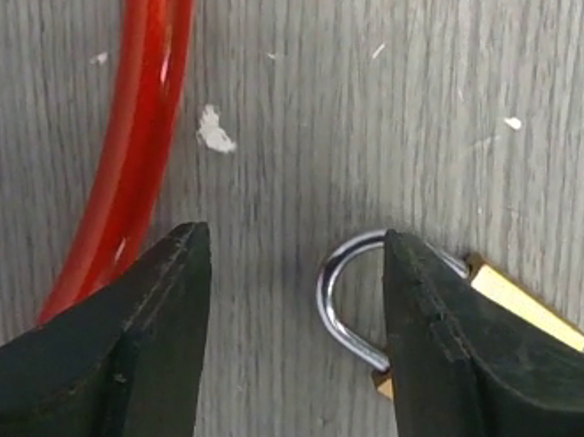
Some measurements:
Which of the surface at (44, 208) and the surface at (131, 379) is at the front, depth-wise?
The surface at (131, 379).
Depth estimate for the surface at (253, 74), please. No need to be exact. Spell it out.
One hundred fifty-four millimetres.
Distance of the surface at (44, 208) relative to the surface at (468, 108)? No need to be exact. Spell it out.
Ninety-one millimetres.
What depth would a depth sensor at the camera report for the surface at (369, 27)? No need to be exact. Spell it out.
One hundred fifty-two millimetres.
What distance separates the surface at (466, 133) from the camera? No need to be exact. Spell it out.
One hundred sixty millimetres.
